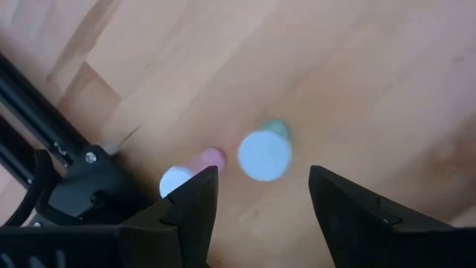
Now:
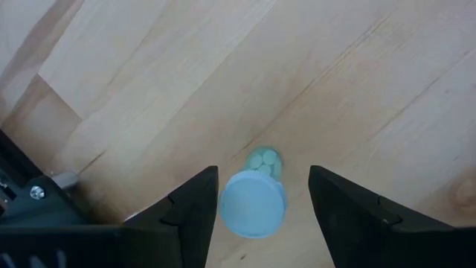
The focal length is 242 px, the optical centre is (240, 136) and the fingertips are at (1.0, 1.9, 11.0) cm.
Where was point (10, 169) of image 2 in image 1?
[67, 140]
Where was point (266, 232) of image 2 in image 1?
[275, 175]
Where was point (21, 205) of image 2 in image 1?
[77, 169]
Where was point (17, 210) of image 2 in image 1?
[74, 173]
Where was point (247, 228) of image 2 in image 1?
[260, 173]
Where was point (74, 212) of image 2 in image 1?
[119, 174]
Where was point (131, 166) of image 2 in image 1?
[162, 137]
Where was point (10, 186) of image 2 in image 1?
[68, 153]
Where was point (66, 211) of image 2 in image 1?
[112, 173]
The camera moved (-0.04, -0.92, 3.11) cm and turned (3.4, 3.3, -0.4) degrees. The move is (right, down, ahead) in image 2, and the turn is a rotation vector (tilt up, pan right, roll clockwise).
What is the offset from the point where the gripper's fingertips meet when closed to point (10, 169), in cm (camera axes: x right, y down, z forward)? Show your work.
Match in image 1: (67, 140)
Lens distortion: small
With the camera's turn undone = (67, 140) rotated by (-3.4, -3.3, 0.4) degrees = (44, 154)
Parallax in x = 44 − 10 = 34 px
Pixels from centre = 44 − 240 = -196 px
Depth = (focal length × move right − pixels from centre × move ahead) ÷ parallax = (242 × (-0.04) − (-196) × 3.11) ÷ 34 = (-9.68 − (-609.56)) ÷ 34 = 599.88 ÷ 34 = 17.6 cm
Right of the camera ≈ -16.9 cm
Down from the camera ≈ 2.4 cm
From the fingertips = (right, down, depth) − fingertips = (-16.9, 2.4, 17.6) − (1.0, 1.9, 11.0) = (-17.9, 0.5, 6.6) cm
Between the fingers? no
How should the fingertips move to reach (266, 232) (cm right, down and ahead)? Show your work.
Match in image 1: (275, 175)
Lens distortion: small
With the camera's turn undone = (275, 175) rotated by (-3.4, -3.3, 0.4) degrees = (261, 190)
Parallax in y = 190 − 232 = -42 px
Pixels from centre = 190 − 136 = 54 px
Depth = (focal length × move down − pixels from centre × move ahead) ÷ parallax = (242 × (-0.92) − 54 × 3.11) ÷ (-42) = (-222.64 − 167.94) ÷ (-42) = -390.58 ÷ (-42) = 9.3 cm
Right of the camera = (x − centre x) × depth ÷ focal length = (266 − 240) × 9.3 ÷ 242 = 1.0 cm
Down from the camera = (y − centre y) × depth ÷ focal length = (232 − 136) × 9.3 ÷ 242 = 3.7 cm
From the fingertips = (right, down, depth) − fingertips = (1.0, 3.7, 9.3) − (1.0, 1.9, 11.0) = (0.0, 1.8, -1.7) cm
Between the fingers? maybe
